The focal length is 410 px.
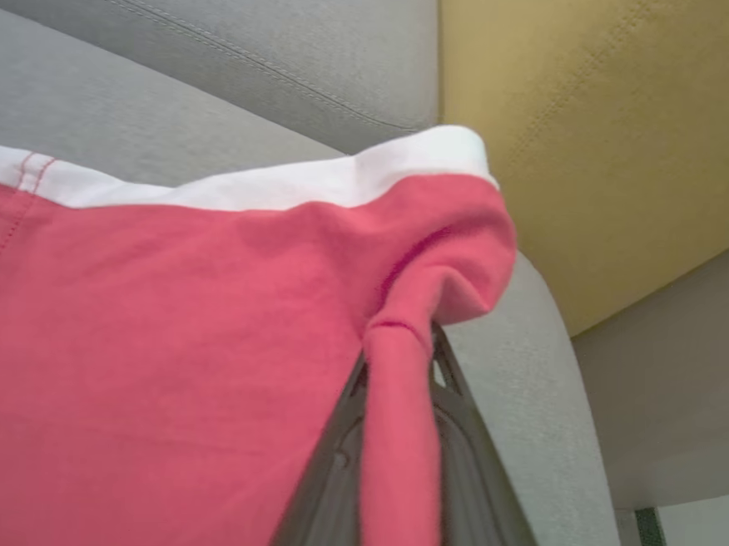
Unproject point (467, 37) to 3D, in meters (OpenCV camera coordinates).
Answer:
(0.127, -0.291, 0.516)

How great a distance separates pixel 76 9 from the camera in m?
0.35

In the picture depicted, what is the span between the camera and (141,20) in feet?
1.18

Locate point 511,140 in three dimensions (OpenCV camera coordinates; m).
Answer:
(0.137, -0.123, 0.380)

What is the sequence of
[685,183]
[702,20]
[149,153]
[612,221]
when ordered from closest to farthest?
1. [149,153]
2. [702,20]
3. [685,183]
4. [612,221]

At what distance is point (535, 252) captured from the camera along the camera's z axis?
43.8 cm

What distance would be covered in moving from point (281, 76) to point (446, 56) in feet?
0.91

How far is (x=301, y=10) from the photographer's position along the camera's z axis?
1.469ft

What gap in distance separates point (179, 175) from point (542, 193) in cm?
31.3

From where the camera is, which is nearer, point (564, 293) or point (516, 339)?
point (516, 339)

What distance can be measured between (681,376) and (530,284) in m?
0.24

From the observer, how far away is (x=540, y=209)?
1.313 feet

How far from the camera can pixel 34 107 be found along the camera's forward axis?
0.22m

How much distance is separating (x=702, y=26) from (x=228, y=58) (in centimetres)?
37.0

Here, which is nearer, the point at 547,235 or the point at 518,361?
the point at 518,361

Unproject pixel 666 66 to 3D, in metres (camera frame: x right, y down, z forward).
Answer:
(0.225, -0.155, 0.294)

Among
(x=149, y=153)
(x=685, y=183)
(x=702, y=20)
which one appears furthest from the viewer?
(x=685, y=183)

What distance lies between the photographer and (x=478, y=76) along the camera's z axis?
445 millimetres

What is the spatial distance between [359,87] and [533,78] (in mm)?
172

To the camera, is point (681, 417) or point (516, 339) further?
point (681, 417)

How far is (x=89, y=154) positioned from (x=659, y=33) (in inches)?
14.67

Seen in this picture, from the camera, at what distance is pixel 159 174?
0.23 meters

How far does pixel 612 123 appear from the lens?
0.33 metres
